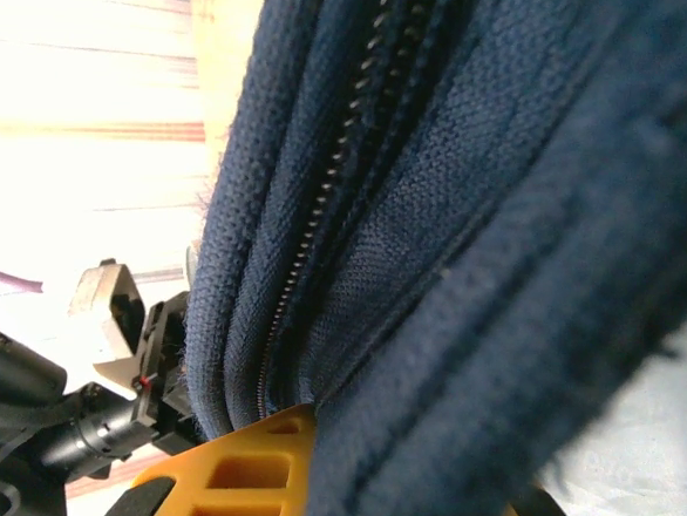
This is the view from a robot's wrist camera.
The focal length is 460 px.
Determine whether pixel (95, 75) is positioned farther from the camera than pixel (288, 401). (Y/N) Y
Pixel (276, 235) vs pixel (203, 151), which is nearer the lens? pixel (276, 235)
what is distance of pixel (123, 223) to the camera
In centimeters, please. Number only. 69.9
